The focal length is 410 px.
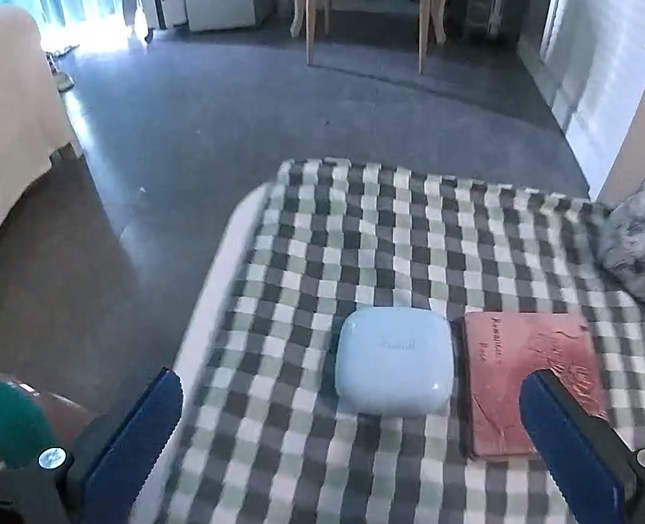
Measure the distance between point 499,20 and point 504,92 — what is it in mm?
536

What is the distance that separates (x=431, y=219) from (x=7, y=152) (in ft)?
3.813

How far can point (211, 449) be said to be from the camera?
15.1cm

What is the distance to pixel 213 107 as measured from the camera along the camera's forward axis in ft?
4.423

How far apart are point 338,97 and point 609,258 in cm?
129.3

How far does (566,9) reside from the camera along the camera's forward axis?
3.593ft

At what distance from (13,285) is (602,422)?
120.6cm

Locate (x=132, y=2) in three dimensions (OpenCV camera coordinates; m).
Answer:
(-1.236, -1.629, 2.047)

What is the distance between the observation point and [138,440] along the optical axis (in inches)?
3.08

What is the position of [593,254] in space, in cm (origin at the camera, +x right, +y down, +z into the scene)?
(15.8, -0.4, 20.4)

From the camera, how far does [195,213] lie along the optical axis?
1.006 m

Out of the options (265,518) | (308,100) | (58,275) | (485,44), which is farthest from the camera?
(485,44)

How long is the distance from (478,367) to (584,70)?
131.5cm

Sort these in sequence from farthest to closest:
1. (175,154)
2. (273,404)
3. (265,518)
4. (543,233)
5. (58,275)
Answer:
1. (175,154)
2. (58,275)
3. (543,233)
4. (273,404)
5. (265,518)

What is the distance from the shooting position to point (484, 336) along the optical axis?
173 mm

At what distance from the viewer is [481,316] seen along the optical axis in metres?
0.181

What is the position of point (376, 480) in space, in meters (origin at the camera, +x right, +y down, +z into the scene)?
(0.020, 0.084, 0.142)

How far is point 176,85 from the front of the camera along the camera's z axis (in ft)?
4.924

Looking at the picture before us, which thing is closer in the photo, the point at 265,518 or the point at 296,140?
the point at 265,518

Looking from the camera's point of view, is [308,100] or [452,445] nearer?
[452,445]

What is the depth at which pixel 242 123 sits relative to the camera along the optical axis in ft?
4.139

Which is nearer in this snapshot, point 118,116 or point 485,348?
point 485,348

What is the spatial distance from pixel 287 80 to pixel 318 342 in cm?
146.3
